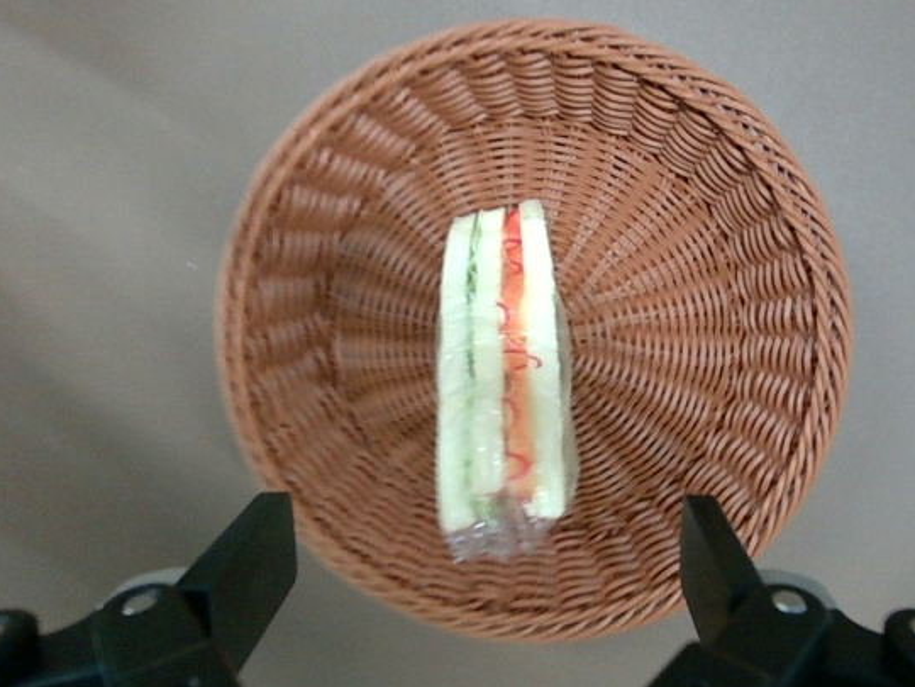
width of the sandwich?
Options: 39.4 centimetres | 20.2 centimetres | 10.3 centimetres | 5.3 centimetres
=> 5.3 centimetres
